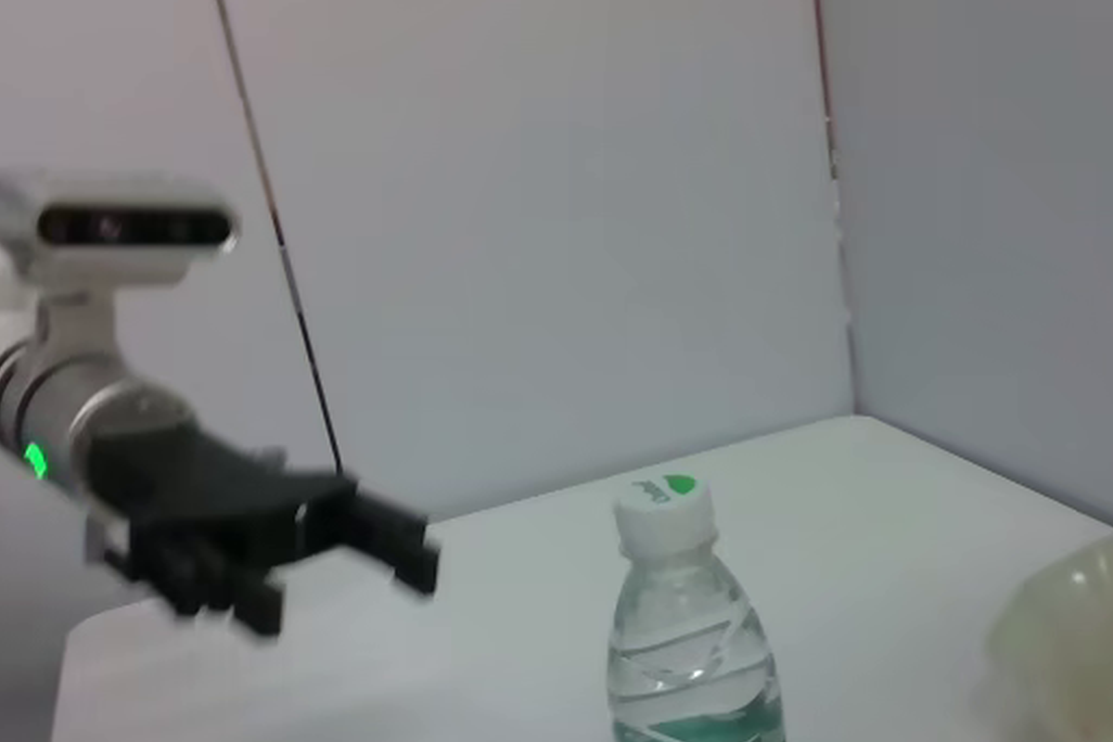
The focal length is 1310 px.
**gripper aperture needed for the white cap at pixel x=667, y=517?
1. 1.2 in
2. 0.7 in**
1

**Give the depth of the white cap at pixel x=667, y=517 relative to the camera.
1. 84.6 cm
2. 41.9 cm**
2

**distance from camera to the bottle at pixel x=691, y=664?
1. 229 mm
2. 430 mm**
2

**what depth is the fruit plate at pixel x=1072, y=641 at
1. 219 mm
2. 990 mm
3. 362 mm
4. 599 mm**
4

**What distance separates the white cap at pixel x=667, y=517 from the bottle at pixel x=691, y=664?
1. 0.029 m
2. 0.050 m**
2

